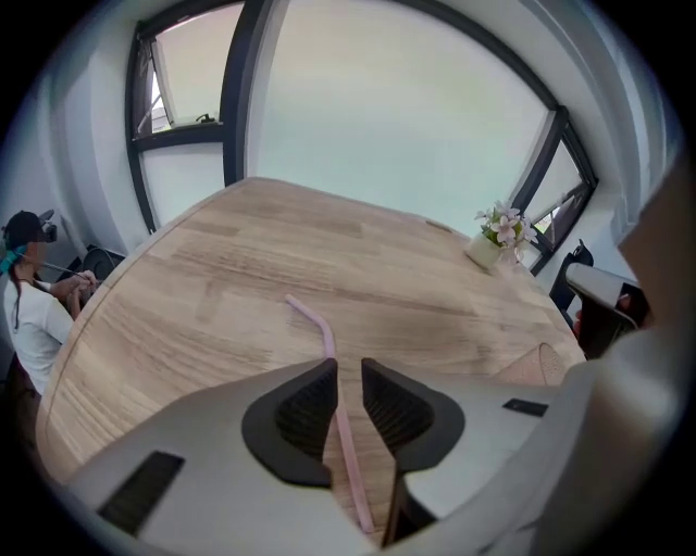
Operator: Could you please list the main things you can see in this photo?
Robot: Table, pink straw, potted flowers, windows, person, gripper
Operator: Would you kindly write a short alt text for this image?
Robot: A robot gripper reaches over a bent straw on a wooden table beside frosted windows.
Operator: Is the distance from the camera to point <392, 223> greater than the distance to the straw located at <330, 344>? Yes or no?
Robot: yes
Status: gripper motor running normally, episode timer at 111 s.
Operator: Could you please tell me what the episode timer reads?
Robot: The episode timer reads 111 s.
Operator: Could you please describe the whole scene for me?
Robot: A gripper with dark fingertips is held above a light wooden table, with a pink bent straw beneath it and a small pot of pale flowers toward the right. Large frosted windows with dark frames stand behind the table. A person in a white top and dark cap is at the left edge.
